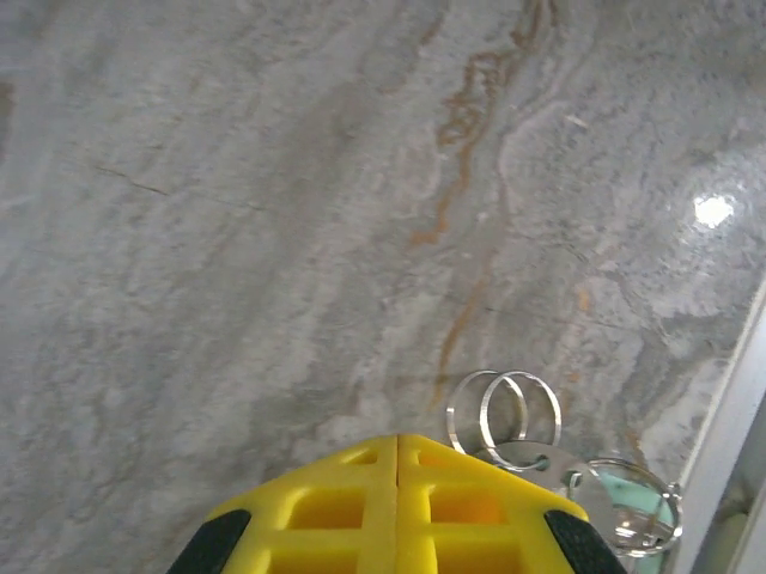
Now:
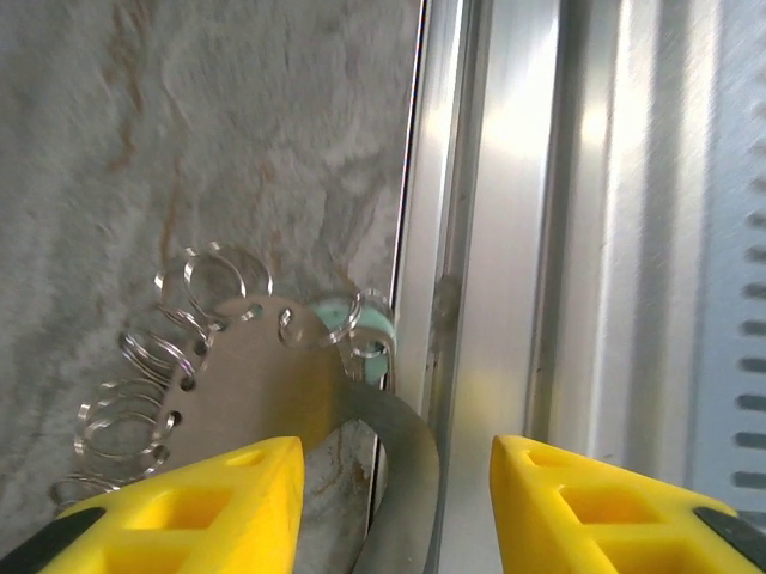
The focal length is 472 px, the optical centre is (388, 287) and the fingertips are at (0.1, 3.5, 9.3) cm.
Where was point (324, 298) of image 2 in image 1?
[608, 464]
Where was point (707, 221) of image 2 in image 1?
out of view
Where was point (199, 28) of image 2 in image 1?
[556, 113]
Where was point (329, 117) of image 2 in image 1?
[671, 260]
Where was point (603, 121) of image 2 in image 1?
out of view
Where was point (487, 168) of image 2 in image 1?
out of view
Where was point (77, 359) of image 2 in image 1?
[316, 440]
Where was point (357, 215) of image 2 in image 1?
[669, 381]
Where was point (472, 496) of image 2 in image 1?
out of view
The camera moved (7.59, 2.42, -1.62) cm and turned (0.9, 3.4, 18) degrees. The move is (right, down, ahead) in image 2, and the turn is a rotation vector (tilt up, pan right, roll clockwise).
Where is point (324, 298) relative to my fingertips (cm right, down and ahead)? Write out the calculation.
Same point in image 1: (608, 464)
Lens distortion: small
Corrected for the turn = (608, 464) rotated by (-0.9, -3.4, -18) degrees = (620, 396)
Parallax in x = 620 - 324 = 296 px
Pixels from centre = 620 - 388 = 232 px
Depth = (focal length * move right - pixels from centre * move ahead) / parallax = (472 * 7.59 - 232 * (-1.62)) / 296 = (3582.48 - (-375.84)) / 296 = 3958.32 / 296 = 13.4 cm
Right of the camera = (x - centre x) * depth / focal length = (324 - 388) * 13.4 / 472 = -1.8 cm
Down from the camera = (y - centre y) * depth / focal length = (298 - 287) * 13.4 / 472 = 0.3 cm
From the fingertips = (right, down, depth) - fingertips = (-1.8, 0.3, 13.4) - (0.1, 3.5, 9.3) = (-1.9, -3.2, 4.1) cm
Between the fingers? no
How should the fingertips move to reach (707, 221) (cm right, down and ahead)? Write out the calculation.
Same point in image 1: out of view, so can't triangulate
Estimated depth: about 13.9 cm
Right of the camera = (x - centre x) * depth / focal length = (707 - 388) * 13.9 / 472 = 9.4 cm
Down from the camera = (y - centre y) * depth / focal length = (221 - 287) * 13.9 / 472 = -1.9 cm
From the fingertips = (right, down, depth) - fingertips = (9.4, -1.9, 13.9) - (0.1, 3.5, 9.3) = (9.3, -5.4, 4.6) cm
Between the fingers? no
